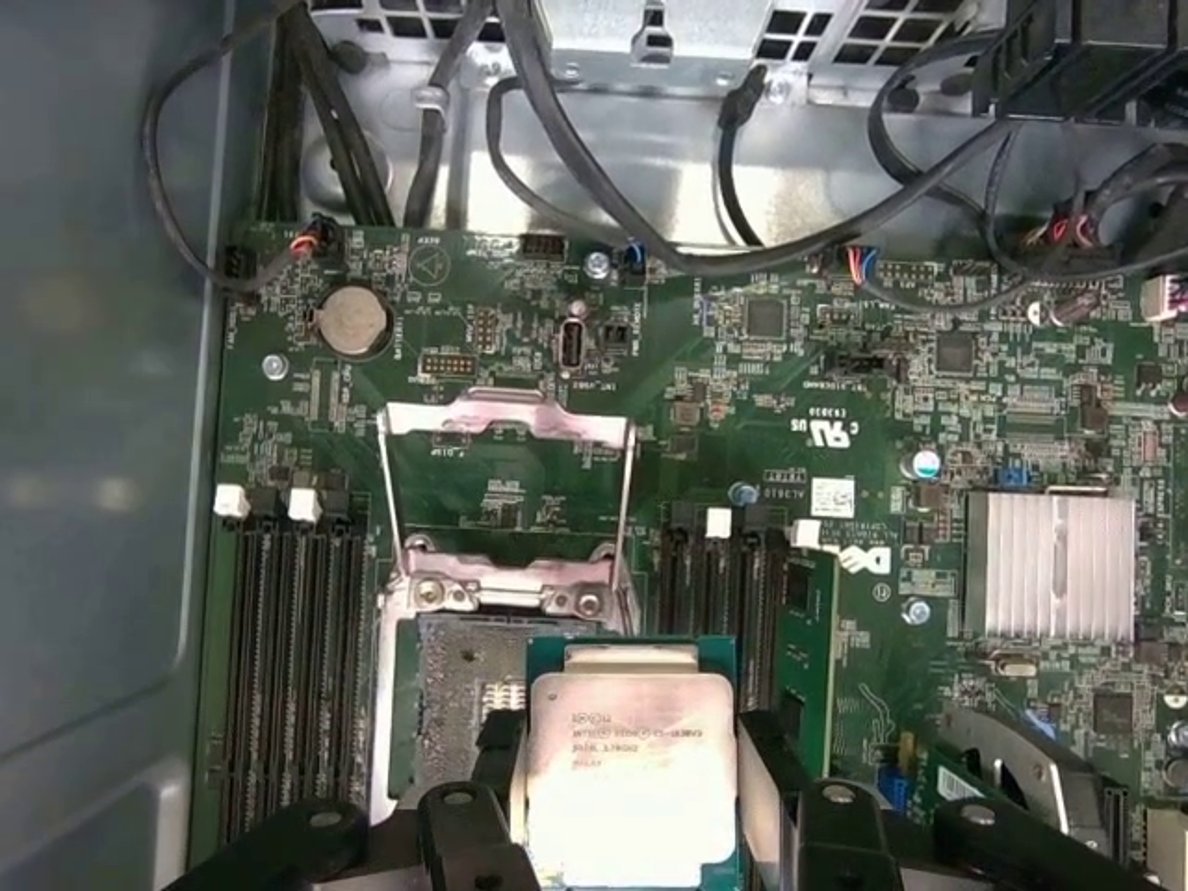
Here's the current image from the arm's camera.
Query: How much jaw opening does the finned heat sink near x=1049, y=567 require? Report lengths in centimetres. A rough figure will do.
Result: The finned heat sink near x=1049, y=567: about 5 cm.
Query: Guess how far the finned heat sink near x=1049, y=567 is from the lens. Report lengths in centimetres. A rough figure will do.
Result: Its depth is about 21 cm.
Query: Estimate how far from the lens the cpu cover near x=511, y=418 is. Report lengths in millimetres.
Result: Roughly 218 mm.
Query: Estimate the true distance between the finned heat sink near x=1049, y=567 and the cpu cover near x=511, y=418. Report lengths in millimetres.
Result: 160 mm
